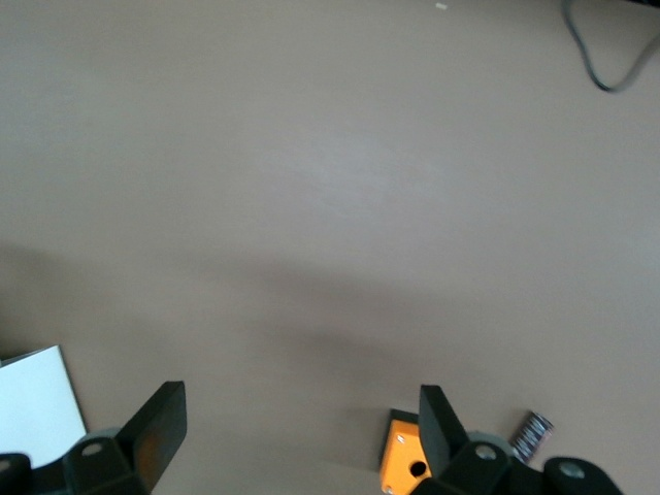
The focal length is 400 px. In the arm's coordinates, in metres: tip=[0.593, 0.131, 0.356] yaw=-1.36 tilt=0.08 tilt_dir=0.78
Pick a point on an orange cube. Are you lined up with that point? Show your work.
Orange cube: pixel (401, 465)
Spot straight below the gripper: (334, 281)
Gap right in the image ≈ 0.081 m
Gap up in the image ≈ -0.216 m
Image right, in the arm's axes = (cos(yaw), sin(yaw)) = (cos(-1.36), sin(-1.36)) = (0.209, -0.978)
Image up, in the arm's axes = (-sin(yaw), cos(yaw)) = (0.978, 0.209)
Move = gap right · image right + gap up · image up = 0.081 · (0.209, -0.978) + (-0.216) · (0.978, 0.209) = (-0.194, -0.124) m
Goal = tip + move = (0.593, 0.131) + (-0.194, -0.124) = (0.399, 0.007) m
Distance to move = √((-0.194)² + (-0.124)²) = 0.230 m
Lined up (within 0.02 m)? 0.230 ≥ 0.02, so no
